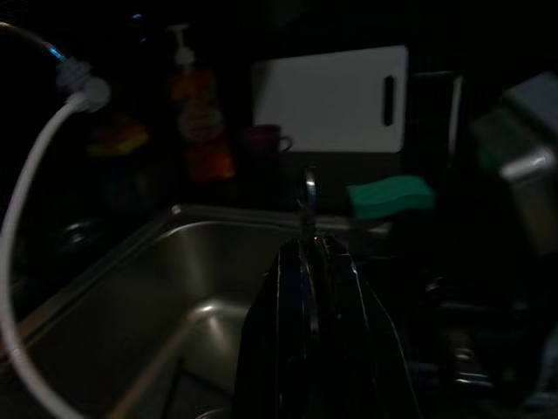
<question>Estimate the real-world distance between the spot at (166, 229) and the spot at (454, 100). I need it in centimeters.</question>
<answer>55.9 centimetres</answer>
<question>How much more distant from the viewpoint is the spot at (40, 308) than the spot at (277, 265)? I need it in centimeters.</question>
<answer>32.7 centimetres</answer>
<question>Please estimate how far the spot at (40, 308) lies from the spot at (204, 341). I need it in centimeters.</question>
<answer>25.5 centimetres</answer>
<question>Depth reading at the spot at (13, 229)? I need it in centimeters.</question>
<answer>32.6 centimetres</answer>
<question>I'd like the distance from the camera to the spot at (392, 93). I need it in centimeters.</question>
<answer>65.0 centimetres</answer>
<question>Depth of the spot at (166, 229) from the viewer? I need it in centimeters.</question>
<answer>57.9 centimetres</answer>
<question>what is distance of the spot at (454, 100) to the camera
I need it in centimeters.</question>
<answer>63.8 centimetres</answer>
